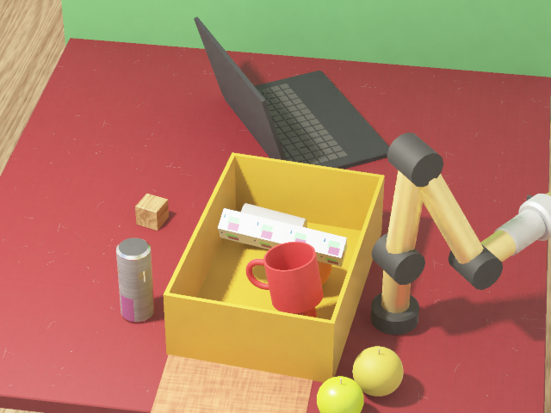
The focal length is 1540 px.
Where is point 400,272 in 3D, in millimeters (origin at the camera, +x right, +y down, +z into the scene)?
(189, 99, 2322)

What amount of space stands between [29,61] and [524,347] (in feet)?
8.547

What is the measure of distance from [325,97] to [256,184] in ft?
1.244

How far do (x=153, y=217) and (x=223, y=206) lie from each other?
126mm

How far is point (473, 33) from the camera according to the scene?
116.87 inches

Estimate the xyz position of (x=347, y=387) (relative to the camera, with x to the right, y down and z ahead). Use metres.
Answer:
(0.103, 0.261, 2.217)

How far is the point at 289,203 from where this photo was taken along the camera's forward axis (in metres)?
2.610

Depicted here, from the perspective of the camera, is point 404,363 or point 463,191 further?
point 463,191

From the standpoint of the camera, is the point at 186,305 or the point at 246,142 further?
the point at 246,142

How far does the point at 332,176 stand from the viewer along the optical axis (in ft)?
8.379

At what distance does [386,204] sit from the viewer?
267.0 centimetres

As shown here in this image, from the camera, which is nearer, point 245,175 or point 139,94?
point 245,175

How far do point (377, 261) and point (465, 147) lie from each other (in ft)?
1.733

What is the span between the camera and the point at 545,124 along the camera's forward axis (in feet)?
9.413

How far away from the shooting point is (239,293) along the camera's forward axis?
2.474m

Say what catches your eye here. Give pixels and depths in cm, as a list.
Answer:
- can (135,280): 236.5 cm
- box (280,235): 239.9 cm

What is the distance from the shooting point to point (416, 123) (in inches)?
113.01

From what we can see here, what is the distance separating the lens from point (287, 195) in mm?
2601
